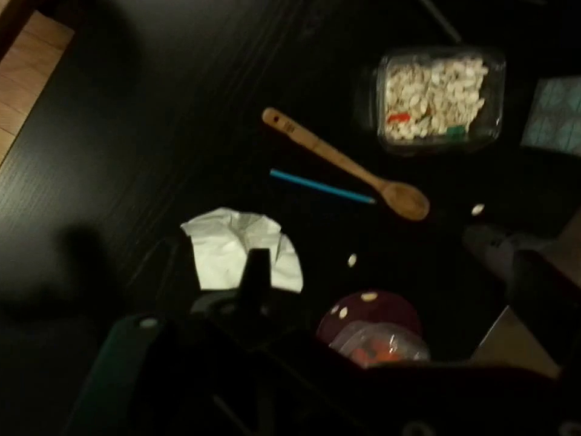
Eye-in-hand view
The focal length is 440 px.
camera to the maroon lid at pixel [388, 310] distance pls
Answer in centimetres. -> 72.5
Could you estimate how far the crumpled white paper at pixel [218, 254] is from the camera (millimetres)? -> 664
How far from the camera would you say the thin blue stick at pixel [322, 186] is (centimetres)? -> 67.0
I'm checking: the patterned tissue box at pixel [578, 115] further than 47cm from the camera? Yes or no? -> yes
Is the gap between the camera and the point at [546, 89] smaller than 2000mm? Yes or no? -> yes
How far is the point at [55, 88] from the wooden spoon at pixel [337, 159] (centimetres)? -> 38.8
